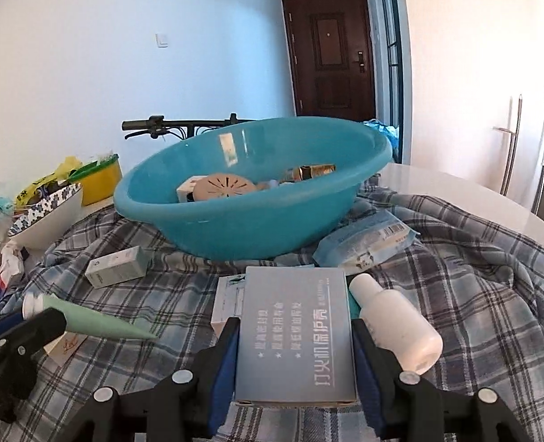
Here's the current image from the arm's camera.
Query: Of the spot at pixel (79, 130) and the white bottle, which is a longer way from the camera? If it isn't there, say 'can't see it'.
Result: the spot at pixel (79, 130)
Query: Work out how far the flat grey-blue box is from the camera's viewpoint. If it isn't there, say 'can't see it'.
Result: 10.4 cm
